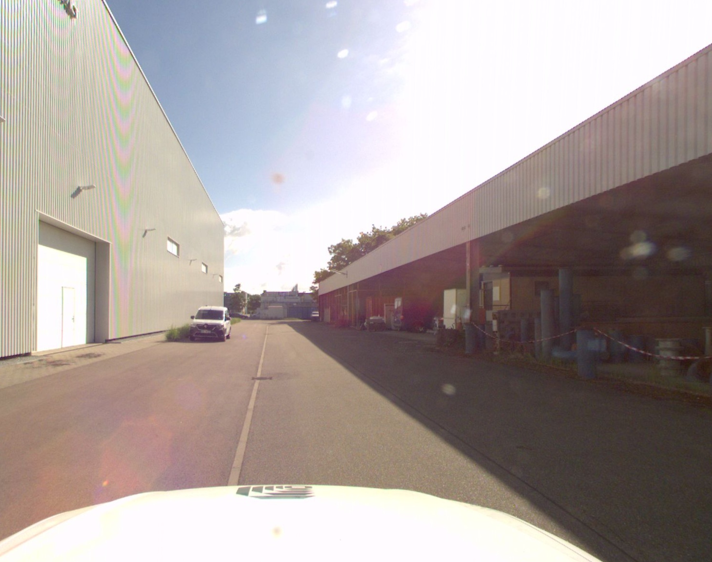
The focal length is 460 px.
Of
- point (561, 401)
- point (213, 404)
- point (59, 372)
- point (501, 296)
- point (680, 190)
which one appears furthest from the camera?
point (501, 296)

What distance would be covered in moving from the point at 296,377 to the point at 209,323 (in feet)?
41.5

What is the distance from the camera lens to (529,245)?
26689 mm

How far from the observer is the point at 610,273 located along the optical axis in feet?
65.5

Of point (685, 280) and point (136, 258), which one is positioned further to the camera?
point (136, 258)

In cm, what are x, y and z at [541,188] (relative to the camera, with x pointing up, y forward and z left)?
(236, 1359, -468)

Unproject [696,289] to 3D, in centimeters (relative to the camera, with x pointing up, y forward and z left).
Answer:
(-42, 2040, -1251)

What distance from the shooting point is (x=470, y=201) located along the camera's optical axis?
17.9 meters

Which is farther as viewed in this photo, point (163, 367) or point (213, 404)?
point (163, 367)

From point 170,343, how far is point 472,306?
41.9ft

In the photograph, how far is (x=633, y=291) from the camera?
20.0 m

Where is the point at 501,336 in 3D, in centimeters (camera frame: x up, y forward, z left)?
(-174, 1569, -437)

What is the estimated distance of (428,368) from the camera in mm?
12095

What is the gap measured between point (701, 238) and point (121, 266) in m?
25.8

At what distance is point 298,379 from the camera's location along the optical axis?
1063 cm

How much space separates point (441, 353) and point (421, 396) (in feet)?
26.2

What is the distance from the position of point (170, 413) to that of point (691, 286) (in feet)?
67.5

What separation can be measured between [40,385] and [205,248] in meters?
42.0

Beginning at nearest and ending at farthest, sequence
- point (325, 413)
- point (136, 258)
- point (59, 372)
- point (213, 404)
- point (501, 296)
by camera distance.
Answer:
point (325, 413)
point (213, 404)
point (59, 372)
point (501, 296)
point (136, 258)

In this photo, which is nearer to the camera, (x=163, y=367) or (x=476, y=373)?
(x=476, y=373)

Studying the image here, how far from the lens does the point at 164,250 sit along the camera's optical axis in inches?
1152

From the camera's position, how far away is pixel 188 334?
2395 cm

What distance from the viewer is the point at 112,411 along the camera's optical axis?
637 centimetres
